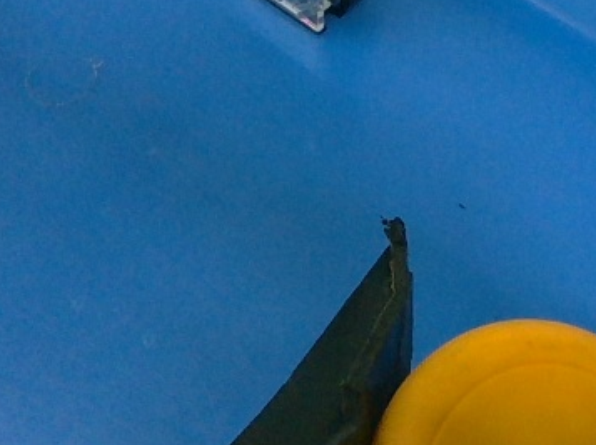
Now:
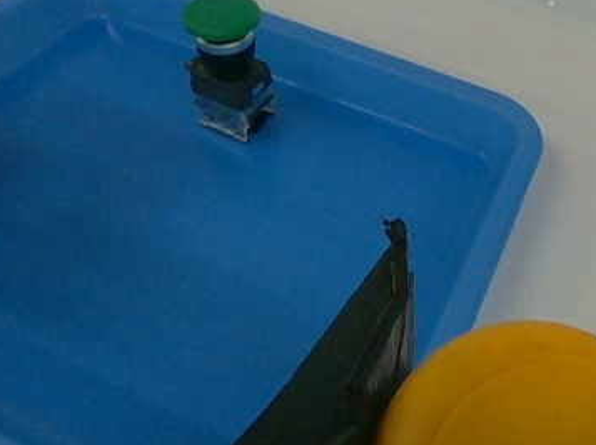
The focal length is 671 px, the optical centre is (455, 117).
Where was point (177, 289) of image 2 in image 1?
[128, 344]
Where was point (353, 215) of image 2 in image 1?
[510, 229]
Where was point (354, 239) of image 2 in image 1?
[510, 285]
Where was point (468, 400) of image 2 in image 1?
moved
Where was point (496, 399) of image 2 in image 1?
moved
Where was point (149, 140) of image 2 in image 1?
out of view
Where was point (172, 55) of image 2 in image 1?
out of view
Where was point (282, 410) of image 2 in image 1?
on the gripper
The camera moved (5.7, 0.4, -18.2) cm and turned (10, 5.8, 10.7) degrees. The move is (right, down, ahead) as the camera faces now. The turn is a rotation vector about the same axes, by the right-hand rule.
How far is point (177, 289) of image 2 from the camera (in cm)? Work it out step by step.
In image 1: (128, 344)
Lens distortion: small
Without the rotation = (128, 344) rotated by (-10, -5.8, -10.7) degrees = (73, 577)
Disparity in y = 577 - 289 = 288 px
Pixels from centre = 577 - 117 = 460 px
Depth = (focal length * move down - pixels from centre * move ahead) / disparity = (671 * 0.4 - 460 * (-18.2)) / 288 = (268.4 - (-8372)) / 288 = 8640.4 / 288 = 30.0 cm
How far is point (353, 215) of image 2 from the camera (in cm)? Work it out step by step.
In image 1: (510, 229)
Lens distortion: small
Without the rotation = (510, 229) rotated by (-10, -5.8, -10.7) degrees = (475, 346)
Disparity in y = 346 - 215 = 131 px
Pixels from centre = 346 - 117 = 229 px
Depth = (focal length * move down - pixels from centre * move ahead) / disparity = (671 * 0.4 - 229 * (-18.2)) / 131 = (268.4 - (-4167.8)) / 131 = 4436.2 / 131 = 33.9 cm
